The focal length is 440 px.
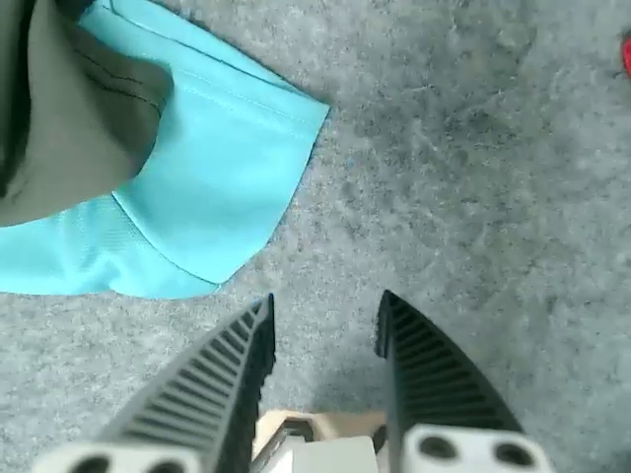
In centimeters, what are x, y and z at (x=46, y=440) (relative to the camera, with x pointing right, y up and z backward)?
(-14.9, -11.3, -24.7)

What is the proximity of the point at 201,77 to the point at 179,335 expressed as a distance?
12.9 centimetres

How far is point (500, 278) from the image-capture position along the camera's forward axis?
0.749 feet

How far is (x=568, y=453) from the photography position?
256mm

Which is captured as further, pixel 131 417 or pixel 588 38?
pixel 588 38

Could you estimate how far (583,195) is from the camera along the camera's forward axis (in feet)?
0.72

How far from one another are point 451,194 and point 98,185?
15.6cm

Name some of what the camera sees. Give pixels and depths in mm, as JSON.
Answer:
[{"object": "tabletop", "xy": [473, 148], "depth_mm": 212}, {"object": "teal shirt", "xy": [208, 168], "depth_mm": 205}]

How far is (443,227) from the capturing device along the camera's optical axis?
22.0cm

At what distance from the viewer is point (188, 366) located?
9.7 cm

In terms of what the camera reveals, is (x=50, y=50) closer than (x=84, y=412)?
Yes

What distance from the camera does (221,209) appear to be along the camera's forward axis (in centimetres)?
20.4

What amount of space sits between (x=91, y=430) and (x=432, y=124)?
0.24 meters

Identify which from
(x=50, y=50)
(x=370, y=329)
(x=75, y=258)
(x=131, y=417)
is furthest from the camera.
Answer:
(x=370, y=329)

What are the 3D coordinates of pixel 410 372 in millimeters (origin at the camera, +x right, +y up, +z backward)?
(21, -29, -95)

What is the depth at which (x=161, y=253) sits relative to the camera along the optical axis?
0.648 feet

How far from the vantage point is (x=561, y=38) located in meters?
0.20

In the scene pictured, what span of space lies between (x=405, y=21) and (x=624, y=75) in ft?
0.35
